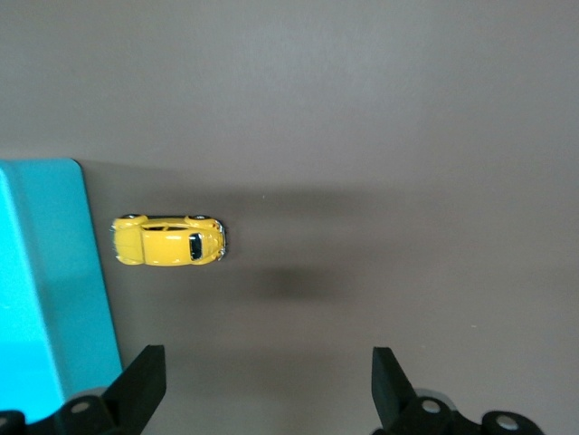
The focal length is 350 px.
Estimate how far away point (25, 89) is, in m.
0.315
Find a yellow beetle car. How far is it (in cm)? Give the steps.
Pixel: (154, 240)
Opposite edges: (114, 240), (225, 240)
Apparent span = 225 − 114 = 111 px
Real span ≈ 10.3 cm
Distance = focal length × real span ÷ apparent span = 350 × 10.3 ÷ 111 = 32.5 cm
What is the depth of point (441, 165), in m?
0.330
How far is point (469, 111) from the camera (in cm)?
31.7
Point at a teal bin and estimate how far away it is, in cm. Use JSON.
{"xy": [59, 351], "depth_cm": 28.1}
